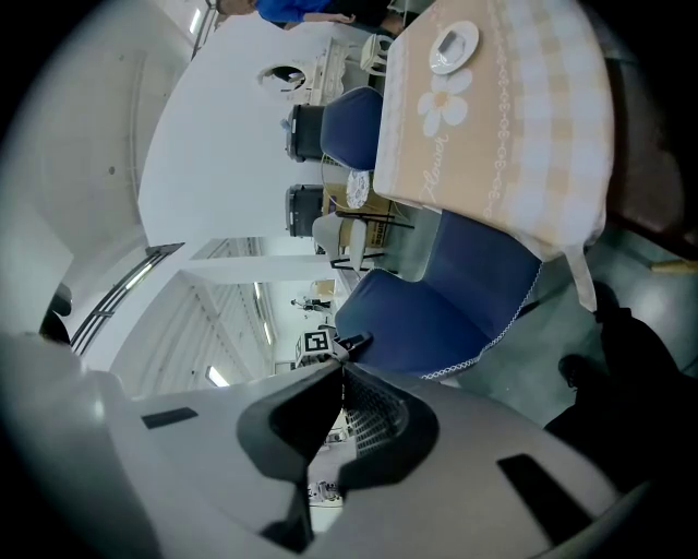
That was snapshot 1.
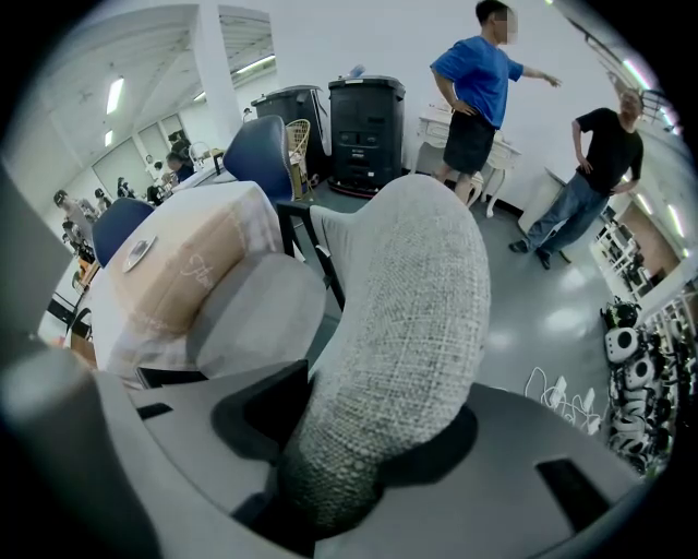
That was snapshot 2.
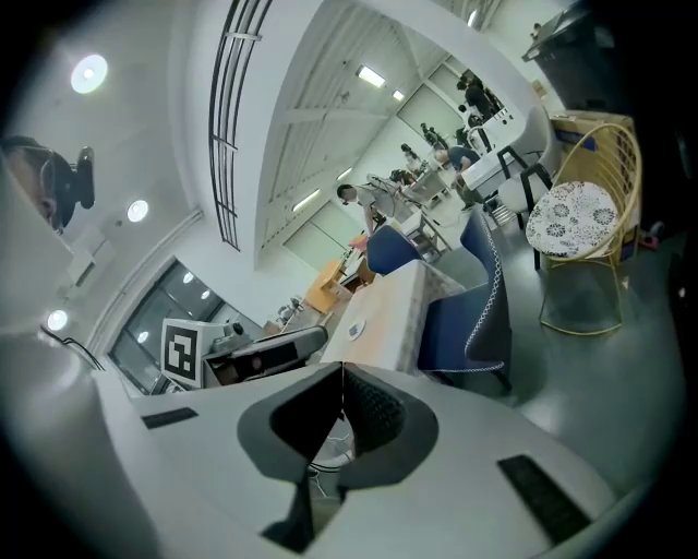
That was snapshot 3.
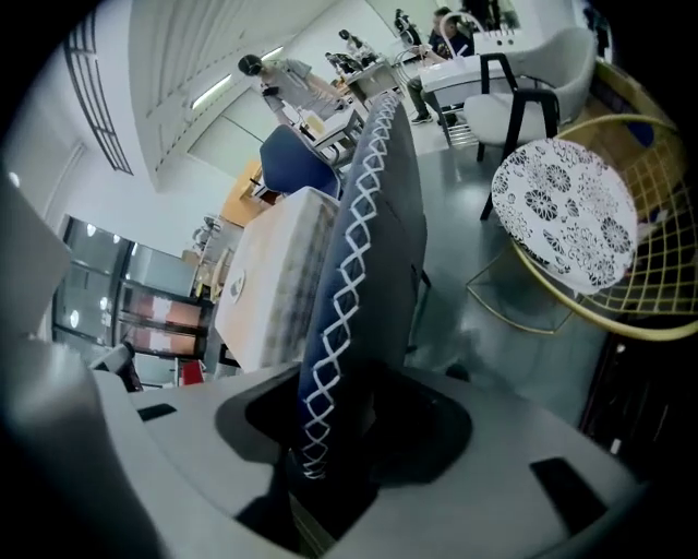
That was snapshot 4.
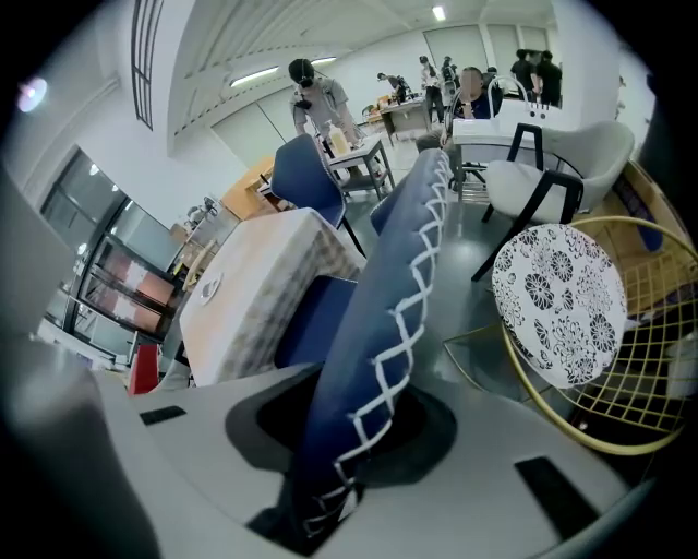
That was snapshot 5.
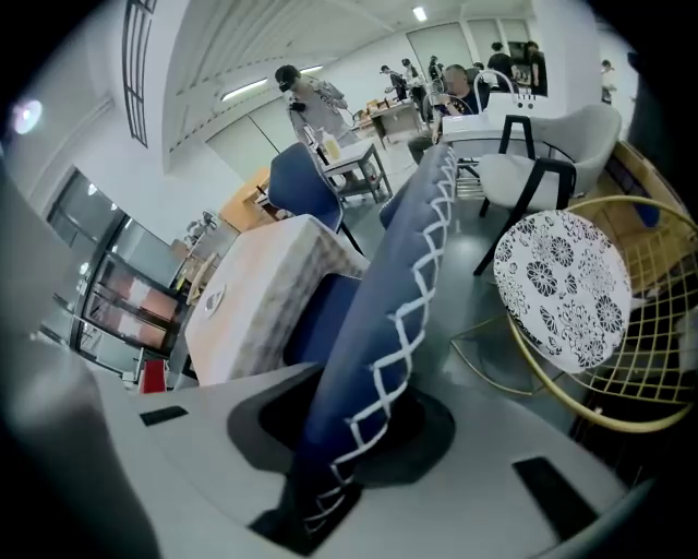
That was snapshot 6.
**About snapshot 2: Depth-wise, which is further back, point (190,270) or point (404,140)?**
Point (404,140)

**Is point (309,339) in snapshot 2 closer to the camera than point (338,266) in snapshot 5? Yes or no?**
Yes

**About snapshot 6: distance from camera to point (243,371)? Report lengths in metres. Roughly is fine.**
About 0.3 metres

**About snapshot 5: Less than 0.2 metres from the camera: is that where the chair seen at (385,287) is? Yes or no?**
Yes

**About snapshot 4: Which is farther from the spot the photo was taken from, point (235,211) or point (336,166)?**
Point (235,211)

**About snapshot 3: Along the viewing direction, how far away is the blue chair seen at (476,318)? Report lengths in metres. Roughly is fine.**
About 0.6 metres

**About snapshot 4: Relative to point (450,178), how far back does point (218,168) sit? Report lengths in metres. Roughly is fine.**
About 2.3 metres

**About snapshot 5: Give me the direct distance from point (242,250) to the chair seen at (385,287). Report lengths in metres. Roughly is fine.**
About 0.7 metres

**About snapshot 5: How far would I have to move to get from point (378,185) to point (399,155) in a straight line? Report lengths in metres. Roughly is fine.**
About 1.7 metres

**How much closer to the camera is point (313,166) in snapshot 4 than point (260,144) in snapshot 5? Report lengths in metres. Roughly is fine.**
2.8 metres

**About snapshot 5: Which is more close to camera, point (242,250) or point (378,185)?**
Point (242,250)

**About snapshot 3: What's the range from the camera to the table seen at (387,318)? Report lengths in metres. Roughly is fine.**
About 0.7 metres

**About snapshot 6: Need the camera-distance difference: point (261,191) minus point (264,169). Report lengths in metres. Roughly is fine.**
About -1.8 metres

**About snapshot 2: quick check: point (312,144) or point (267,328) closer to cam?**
Point (267,328)

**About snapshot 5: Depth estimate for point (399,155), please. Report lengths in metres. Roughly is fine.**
About 2.3 metres

